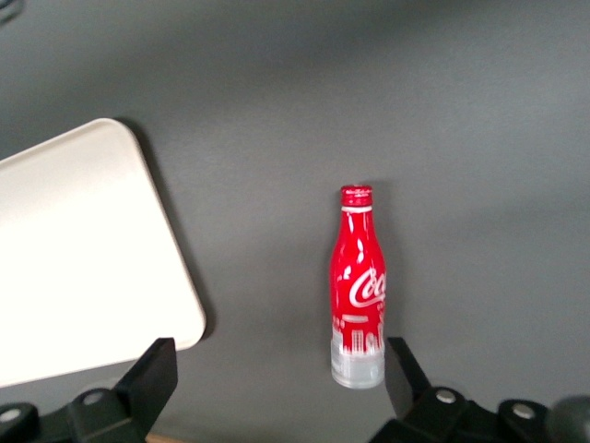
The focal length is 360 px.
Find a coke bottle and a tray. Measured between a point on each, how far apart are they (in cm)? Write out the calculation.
Coke bottle: at (359, 291), depth ≈ 29.8 cm
Tray: at (84, 250), depth ≈ 40.4 cm
Offset in the image plane ≈ 29.7 cm
Depth offset = 40.4 - 29.8 = 10.6 cm
Distance = sqrt(offset in the image plane^2 + depth offset^2) = sqrt(29.7^2 + 10.6^2) = 31.5 cm
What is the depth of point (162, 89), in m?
0.353
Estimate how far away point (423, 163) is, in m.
0.320
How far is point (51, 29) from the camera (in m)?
0.363
